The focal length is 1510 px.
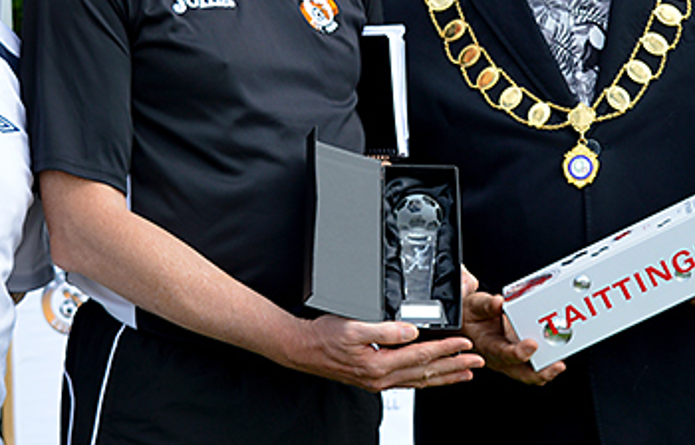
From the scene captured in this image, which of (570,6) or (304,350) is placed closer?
(304,350)

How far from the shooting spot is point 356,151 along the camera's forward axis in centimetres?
233

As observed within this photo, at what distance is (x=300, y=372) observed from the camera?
2.26 m

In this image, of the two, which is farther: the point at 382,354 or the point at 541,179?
the point at 541,179

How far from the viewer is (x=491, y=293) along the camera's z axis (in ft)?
8.18

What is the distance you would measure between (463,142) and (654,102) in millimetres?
318

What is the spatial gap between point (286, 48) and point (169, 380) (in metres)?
0.51

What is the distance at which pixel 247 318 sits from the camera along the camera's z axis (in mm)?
2102

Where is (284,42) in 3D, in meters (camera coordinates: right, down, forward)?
(-0.09, -0.27, 2.23)

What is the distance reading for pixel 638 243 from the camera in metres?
2.29

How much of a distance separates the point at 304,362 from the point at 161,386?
0.23m

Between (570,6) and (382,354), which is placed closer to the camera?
(382,354)

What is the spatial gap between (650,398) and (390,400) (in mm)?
2668

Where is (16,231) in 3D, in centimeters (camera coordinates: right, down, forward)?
(-48, 1, 220)

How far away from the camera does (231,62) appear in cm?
218

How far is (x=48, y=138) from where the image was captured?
2.15 meters

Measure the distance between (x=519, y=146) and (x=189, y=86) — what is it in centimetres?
59

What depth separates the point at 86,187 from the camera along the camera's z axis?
2.13 meters

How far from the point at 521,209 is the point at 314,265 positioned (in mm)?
559

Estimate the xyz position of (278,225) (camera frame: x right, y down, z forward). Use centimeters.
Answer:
(-10, 0, 222)

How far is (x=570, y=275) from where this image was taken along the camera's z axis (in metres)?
2.29
